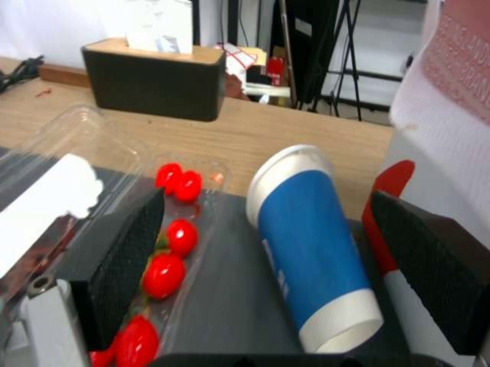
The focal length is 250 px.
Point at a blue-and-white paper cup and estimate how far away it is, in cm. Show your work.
Location: (293, 207)
Edges: (271, 265), (352, 237)
Span in pixels = sqrt((352 - 271)**2 + (265 - 237)**2) = 86 px
Physical span ~ 6.9 cm
Distance = focal length * physical span / span in pixels = 250 * 6.9 / 86 = 20.1 cm
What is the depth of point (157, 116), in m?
0.463
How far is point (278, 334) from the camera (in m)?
0.204
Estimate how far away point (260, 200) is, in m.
0.230
